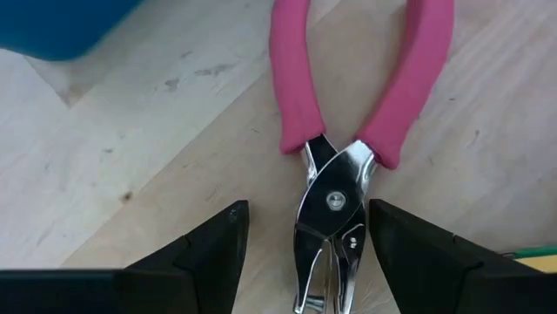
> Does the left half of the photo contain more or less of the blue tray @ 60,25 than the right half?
More
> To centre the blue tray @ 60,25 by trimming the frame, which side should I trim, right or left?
Right
